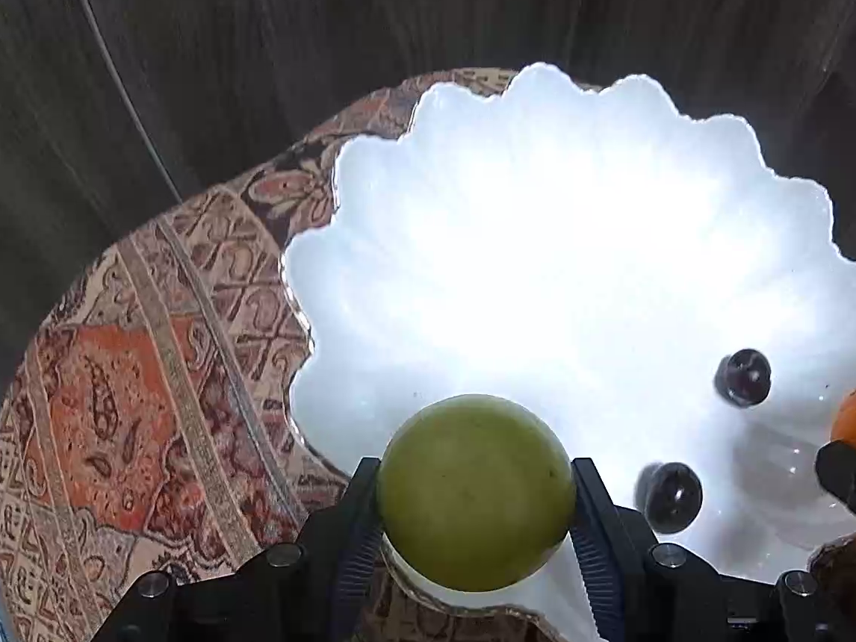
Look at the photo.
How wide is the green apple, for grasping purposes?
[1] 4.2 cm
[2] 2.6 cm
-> [1]
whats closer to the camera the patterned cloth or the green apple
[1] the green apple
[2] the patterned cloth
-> [1]
